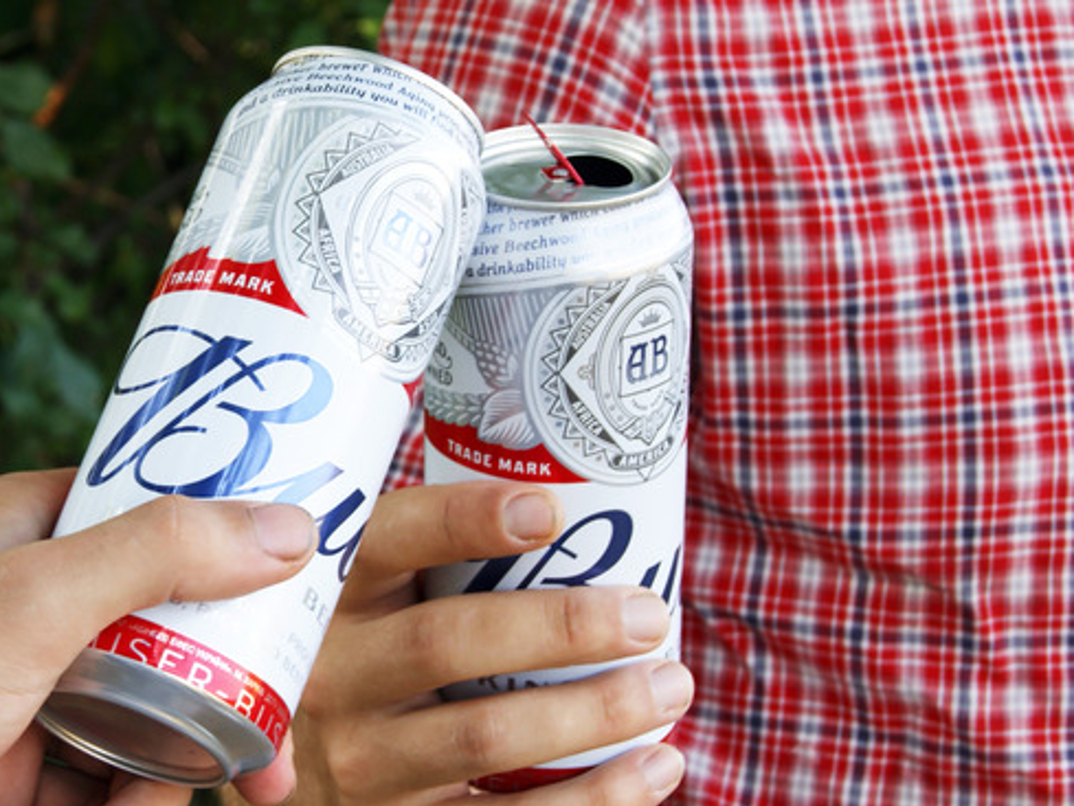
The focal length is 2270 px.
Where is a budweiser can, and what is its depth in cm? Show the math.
Pixel: (271, 392)
Endpoints: (146, 774), (383, 62)
Span in pixels = √((383 - 146)² + (774 - 62)²) = 750 px
Actual span ≈ 16.3 cm
Depth = focal length · actual span / span in pixels = 2270 · 16.3 / 750 = 49.3 cm
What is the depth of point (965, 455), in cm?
61.0
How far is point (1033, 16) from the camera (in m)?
0.618
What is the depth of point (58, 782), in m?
0.610
